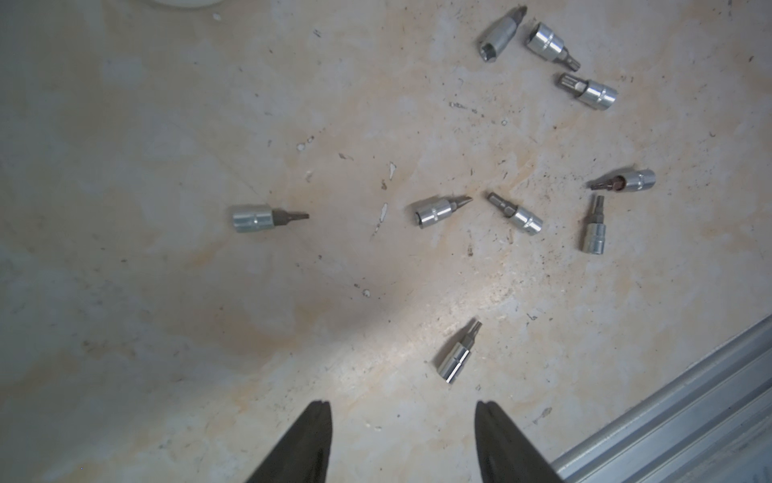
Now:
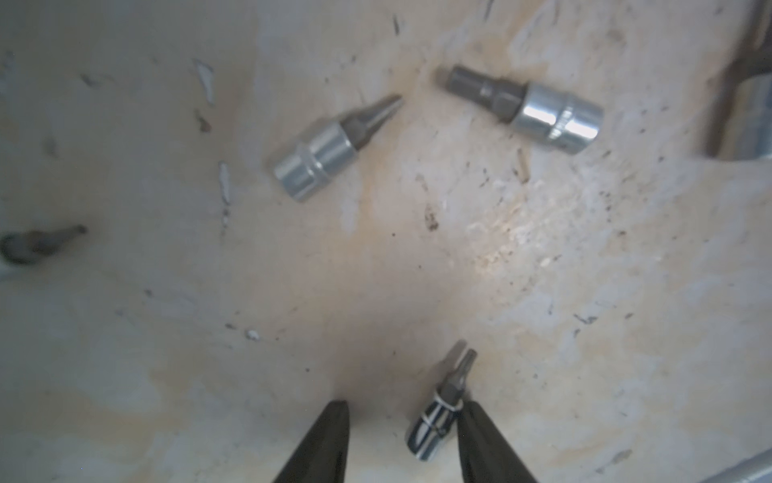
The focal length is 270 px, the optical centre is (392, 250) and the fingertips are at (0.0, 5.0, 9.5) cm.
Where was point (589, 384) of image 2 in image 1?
[532, 357]
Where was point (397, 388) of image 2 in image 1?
[434, 342]
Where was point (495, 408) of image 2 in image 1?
[484, 365]
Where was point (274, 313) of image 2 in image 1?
[383, 283]
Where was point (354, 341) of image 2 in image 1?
[419, 308]
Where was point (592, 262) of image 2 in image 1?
[536, 287]
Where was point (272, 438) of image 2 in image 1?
[351, 367]
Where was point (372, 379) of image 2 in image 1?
[422, 333]
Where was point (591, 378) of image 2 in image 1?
[533, 353]
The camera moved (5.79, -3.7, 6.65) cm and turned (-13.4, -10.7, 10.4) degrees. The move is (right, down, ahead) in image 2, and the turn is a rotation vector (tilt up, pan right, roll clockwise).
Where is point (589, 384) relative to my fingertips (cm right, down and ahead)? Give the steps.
Match in image 1: (532, 357)
Lens distortion: small
Without the rotation = (532, 357) rotated by (13.4, 10.7, -10.4) degrees = (607, 265)
Shift in y = 265 - 384 = -119 px
Pixels from centre = 265 - 250 = 15 px
Depth = (focal length * move down - pixels from centre * move ahead) / shift = (270 * (-3.7) - 15 * 6.65) / (-119) = (-999 - 99.75) / (-119) = -1098.75 / (-119) = 9.2 cm
Right of the camera: about 6.8 cm
Down from the camera: about 4.3 cm
Offset = (right, down, depth) - fingertips = (6.8, 4.3, 9.2) - (0.0, 5.0, 9.5) = (6.8, -0.7, -0.3) cm
Would the fingertips close on that exact spot? no
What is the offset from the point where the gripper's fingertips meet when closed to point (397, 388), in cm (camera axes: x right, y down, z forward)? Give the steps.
Match in image 1: (434, 342)
Lens distortion: small
Without the rotation = (434, 342) rotated by (13.4, 10.7, -10.4) degrees = (495, 265)
Shift in y = 265 - 388 = -123 px
Pixels from centre = 265 - 250 = 15 px
Depth = (focal length * move down - pixels from centre * move ahead) / shift = (270 * (-3.7) - 15 * 6.65) / (-123) = (-999 - 99.75) / (-123) = -1098.75 / (-123) = 8.9 cm
Right of the camera: about 0.2 cm
Down from the camera: about 4.3 cm
Offset = (right, down, depth) - fingertips = (0.2, 4.3, 8.9) - (0.0, 5.0, 9.5) = (0.2, -0.7, -0.6) cm
Would the fingertips close on that exact spot? yes
